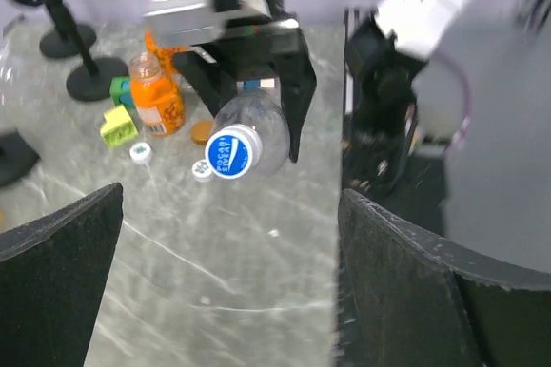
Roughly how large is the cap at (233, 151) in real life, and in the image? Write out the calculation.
Real size ≈ 3.5 cm
Endpoints: (210, 165), (259, 136)
Size in the image = √((259 - 210)² + (165 - 136)²) = 57 px
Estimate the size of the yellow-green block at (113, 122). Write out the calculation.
Real size ≈ 5.0 cm
Endpoints: (108, 111), (123, 142)
Size in the image = √((123 - 108)² + (142 - 111)²) = 34 px
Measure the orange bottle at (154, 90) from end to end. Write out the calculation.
Real size ≈ 11.9 cm
Endpoints: (143, 54), (169, 134)
Size in the image = √((169 - 143)² + (134 - 54)²) = 84 px
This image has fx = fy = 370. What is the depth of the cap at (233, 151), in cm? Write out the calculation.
Distance = focal length · real size / size in the image = 370 · 3.5 / 57 = 22.7 cm
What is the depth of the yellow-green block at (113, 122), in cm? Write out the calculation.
Distance = focal length · real size / size in the image = 370 · 5.0 / 34 = 54.4 cm
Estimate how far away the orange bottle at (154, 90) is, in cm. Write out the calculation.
Distance = focal length · real size / size in the image = 370 · 11.9 / 84 = 52.4 cm
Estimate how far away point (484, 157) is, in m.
0.461
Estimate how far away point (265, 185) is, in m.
0.474
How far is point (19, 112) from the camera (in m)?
0.420
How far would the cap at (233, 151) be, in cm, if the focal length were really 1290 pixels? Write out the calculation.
Distance = focal length · real size / size in the image = 1290 · 3.5 / 57 = 79.2 cm
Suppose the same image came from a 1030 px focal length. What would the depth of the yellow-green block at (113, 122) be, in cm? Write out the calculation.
Distance = focal length · real size / size in the image = 1030 · 5.0 / 34 = 151.5 cm
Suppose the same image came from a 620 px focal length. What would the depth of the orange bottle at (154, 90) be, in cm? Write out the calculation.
Distance = focal length · real size / size in the image = 620 · 11.9 / 84 = 87.8 cm
